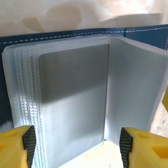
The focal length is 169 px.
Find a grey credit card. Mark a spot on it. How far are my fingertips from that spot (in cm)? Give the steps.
Where the fingertips would meet: pixel (78, 134), depth ≈ 9.4 cm
Grey credit card: pixel (73, 97), depth ≈ 11.3 cm
Forward = object depth − fingertip depth = 11.3 − 9.4 = 1.9 cm
Right of the fingertips ≈ -0.3 cm
Down from the fingertips ≈ -1.8 cm
Total distance = √(forward² + right² + down²) = √(1.9² + (-0.3)² + (-1.8)²) = 2.6 cm
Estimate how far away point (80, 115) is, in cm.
12.2
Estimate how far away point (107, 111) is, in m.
0.137
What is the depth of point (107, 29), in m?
0.129
